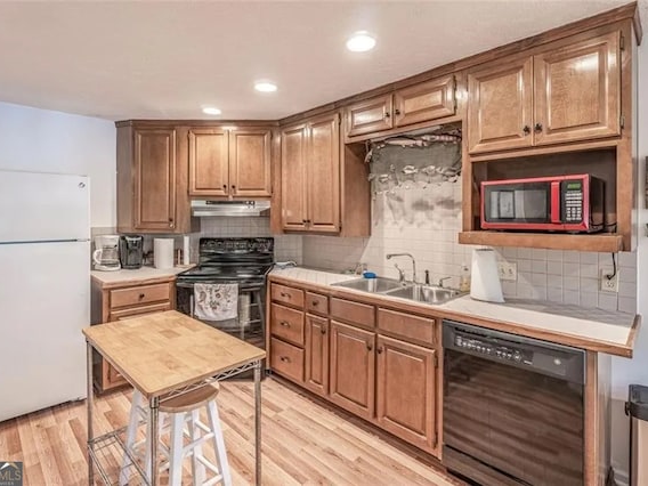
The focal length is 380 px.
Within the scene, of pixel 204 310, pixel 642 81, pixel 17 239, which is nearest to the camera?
pixel 642 81

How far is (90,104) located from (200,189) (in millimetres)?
1038

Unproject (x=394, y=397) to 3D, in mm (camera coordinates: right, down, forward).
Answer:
(418, 925, 2259)

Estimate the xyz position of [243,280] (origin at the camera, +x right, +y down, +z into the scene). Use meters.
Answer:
(-0.66, 0.30, 3.04)

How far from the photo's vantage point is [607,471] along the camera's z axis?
6.22ft

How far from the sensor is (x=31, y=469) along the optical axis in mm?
2036

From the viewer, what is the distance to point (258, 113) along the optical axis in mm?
3149

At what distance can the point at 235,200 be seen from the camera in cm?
340

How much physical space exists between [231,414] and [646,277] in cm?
259

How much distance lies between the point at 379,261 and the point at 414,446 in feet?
4.53

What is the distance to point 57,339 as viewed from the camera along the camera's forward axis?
2.61 meters

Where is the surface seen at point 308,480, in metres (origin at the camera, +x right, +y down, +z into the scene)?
(-0.08, 1.27, 2.01)

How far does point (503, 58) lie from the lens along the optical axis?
77.0 inches

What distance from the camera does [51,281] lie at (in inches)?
101

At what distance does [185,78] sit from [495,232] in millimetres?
2052

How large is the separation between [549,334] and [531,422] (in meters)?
0.43

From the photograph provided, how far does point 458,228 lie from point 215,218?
233 centimetres

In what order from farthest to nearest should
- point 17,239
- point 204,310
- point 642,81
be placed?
point 204,310 → point 17,239 → point 642,81

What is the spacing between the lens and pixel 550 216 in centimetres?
176

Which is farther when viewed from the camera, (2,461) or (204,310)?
(204,310)

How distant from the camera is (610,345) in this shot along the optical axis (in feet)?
4.89

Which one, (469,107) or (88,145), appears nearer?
(469,107)

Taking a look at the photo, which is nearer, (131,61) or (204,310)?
(131,61)
